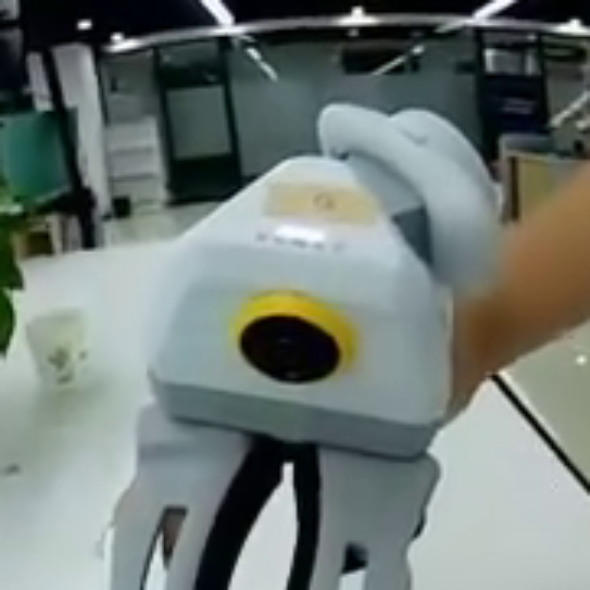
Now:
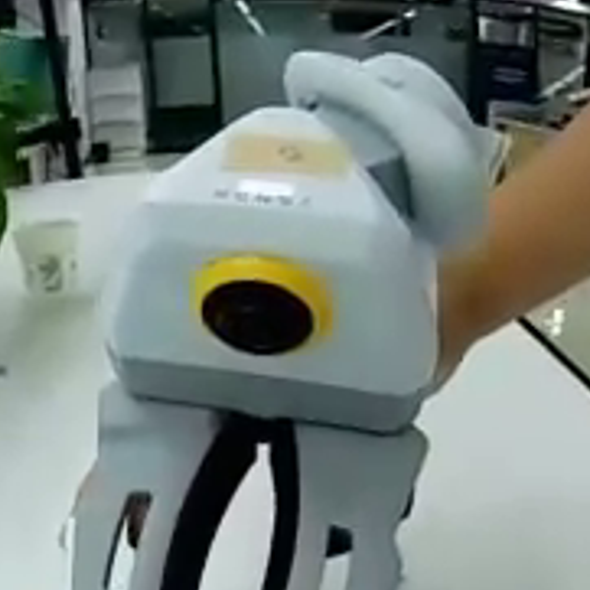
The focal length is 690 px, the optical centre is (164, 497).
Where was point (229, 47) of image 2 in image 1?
[243, 95]
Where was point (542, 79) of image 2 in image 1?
[551, 108]
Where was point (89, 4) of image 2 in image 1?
[101, 59]
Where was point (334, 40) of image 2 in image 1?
[347, 83]
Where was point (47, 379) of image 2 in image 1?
[51, 477]
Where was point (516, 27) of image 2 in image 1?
[522, 56]
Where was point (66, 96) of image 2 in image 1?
[78, 166]
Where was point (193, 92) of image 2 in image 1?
[210, 143]
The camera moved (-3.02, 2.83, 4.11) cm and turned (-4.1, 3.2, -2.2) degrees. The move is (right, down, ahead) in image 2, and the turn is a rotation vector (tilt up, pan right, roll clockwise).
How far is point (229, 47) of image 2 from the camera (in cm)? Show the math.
Match in image 1: (243, 95)
Lens distortion: too large to triangulate
Depth ≈ 529.9 cm
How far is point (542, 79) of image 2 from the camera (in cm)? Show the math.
Match in image 1: (551, 108)
Lens distortion: too large to triangulate
Depth ≈ 455.8 cm
